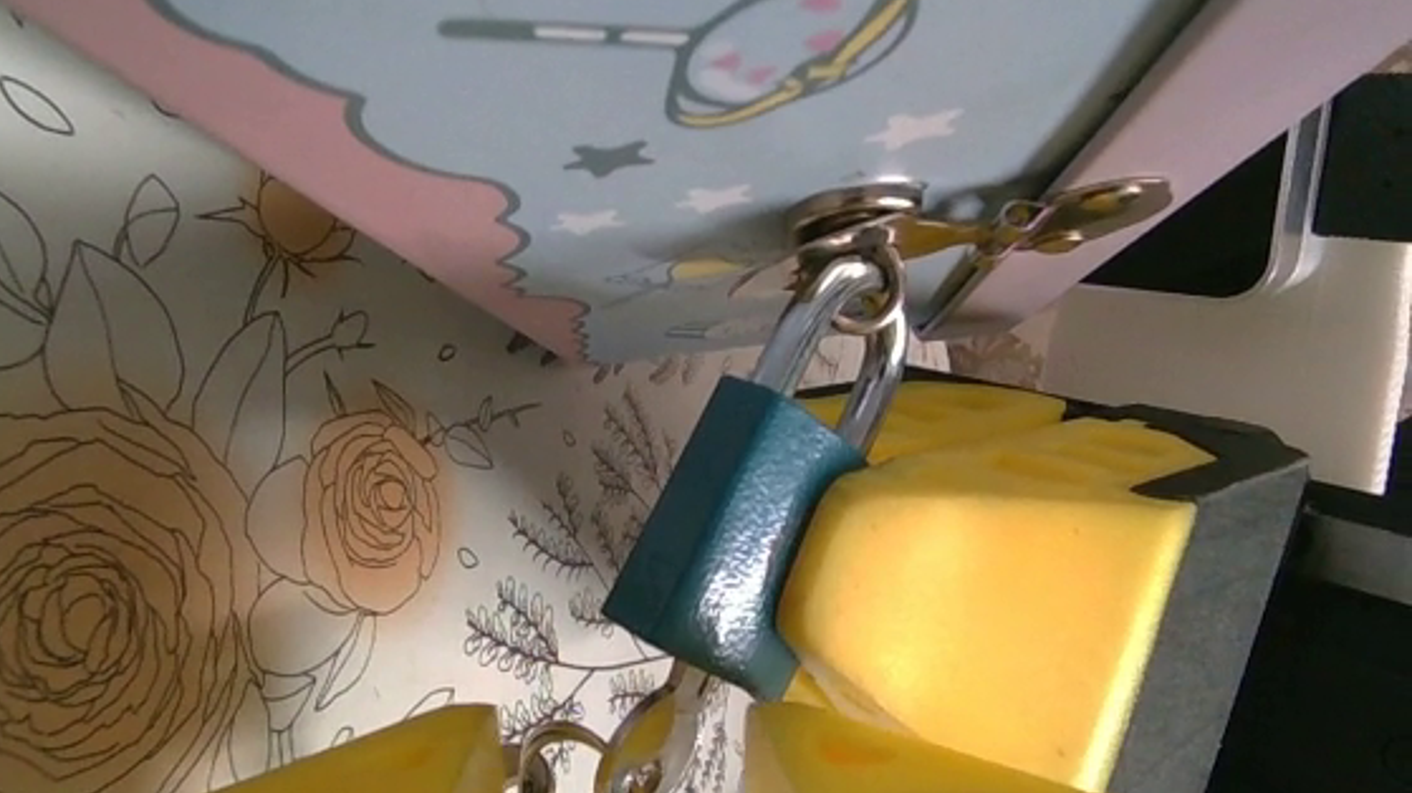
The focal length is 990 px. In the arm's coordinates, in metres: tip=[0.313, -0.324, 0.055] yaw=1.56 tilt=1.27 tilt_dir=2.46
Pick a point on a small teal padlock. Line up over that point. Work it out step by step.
Small teal padlock: pixel (736, 539)
Going straight down, the gripper lands at: (318, 755)
Offset right in the picture ≈ -0.006 m (as if seen from straight overhead; perspective puts the point's pixel right of the landing spot)
Offset up in the picture ≈ 0.017 m
Picture right, in the arm's axes = (cos(yaw), sin(yaw)) = (cos(1.56), sin(1.56)) = (0.011, 1.000)
Picture up, in the arm's axes = (-sin(yaw), cos(yaw)) = (-1.000, 0.011)
Move = offset right × picture right + offset up × picture up = -0.006 × (0.011, 1.000) + 0.017 × (-1.000, 0.011) = (-0.017, -0.006) m
New position = tip + move = (0.313, -0.324) + (-0.017, -0.006) = (0.296, -0.330) m
Distance to move = √((-0.017)² + (-0.006)²) = 0.018 m
Lined up before the move (within 0.02 m)? 0.018 < 0.02, so yes
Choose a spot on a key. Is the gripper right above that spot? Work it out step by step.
Key: pixel (680, 733)
Going straight down, the gripper lands at: (318, 755)
Offset right in the picture ≈ 0.014 m
Offset up in the picture ≈ 0.002 m
Picture right, in the arm's axes = (cos(yaw), sin(yaw)) = (cos(1.56), sin(1.56)) = (0.011, 1.000)
Picture up, in the arm's axes = (-sin(yaw), cos(yaw)) = (-1.000, 0.011)
Move = offset right × picture right + offset up × picture up = 0.014 × (0.011, 1.000) + 0.002 × (-1.000, 0.011) = (-0.002, 0.014) m
New position = tip + move = (0.313, -0.324) + (-0.002, 0.014) = (0.311, -0.310) m
Distance to move = √((-0.002)² + 0.014²) = 0.014 m
Lined up (within 0.02 m)? 0.014 < 0.02, so yes
